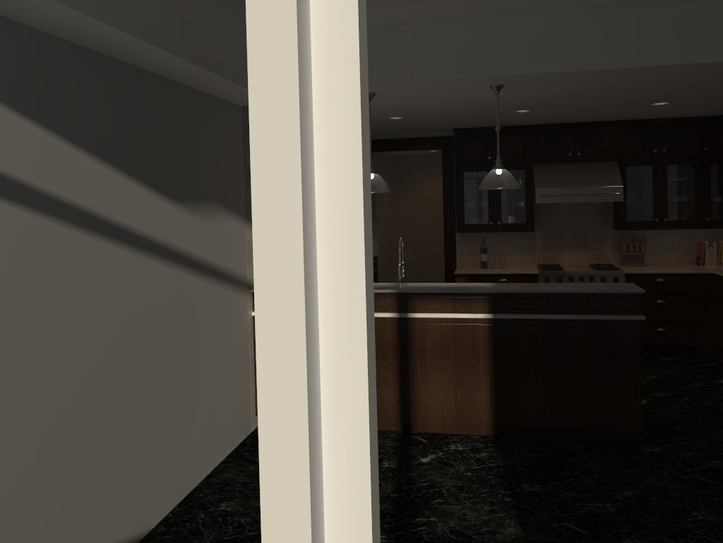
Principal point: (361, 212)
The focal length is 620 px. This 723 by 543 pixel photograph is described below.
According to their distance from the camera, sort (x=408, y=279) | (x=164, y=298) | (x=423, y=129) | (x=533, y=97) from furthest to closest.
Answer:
1. (x=408, y=279)
2. (x=423, y=129)
3. (x=533, y=97)
4. (x=164, y=298)

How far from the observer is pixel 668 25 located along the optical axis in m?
4.13

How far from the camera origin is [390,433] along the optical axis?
4.68 m

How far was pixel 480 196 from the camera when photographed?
7.44 m

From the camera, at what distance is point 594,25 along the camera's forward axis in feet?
13.9

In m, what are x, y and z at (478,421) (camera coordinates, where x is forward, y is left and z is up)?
(4.52, -0.85, -1.51)

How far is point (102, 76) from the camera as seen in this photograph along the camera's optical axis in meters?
3.03

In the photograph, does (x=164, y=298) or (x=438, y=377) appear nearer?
(x=164, y=298)

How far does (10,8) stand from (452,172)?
598 centimetres

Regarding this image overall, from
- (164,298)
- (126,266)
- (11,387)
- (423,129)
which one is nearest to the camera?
(11,387)

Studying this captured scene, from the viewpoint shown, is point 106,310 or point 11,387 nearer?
point 11,387

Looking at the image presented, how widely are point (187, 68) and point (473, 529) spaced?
9.51 feet

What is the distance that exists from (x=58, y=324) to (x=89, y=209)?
0.54 metres

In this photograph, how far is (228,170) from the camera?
446cm

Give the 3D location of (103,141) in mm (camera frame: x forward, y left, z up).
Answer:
(3024, 1252, 346)

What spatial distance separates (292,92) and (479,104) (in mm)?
5083

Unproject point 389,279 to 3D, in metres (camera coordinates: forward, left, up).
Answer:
(11.05, -0.49, -1.19)

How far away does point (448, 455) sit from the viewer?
13.9ft

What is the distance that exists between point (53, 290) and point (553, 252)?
6.12 m

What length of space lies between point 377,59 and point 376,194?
5.54 meters

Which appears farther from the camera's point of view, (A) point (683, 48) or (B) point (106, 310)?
(A) point (683, 48)

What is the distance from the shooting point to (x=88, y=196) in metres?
2.90

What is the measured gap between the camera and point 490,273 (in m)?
7.11
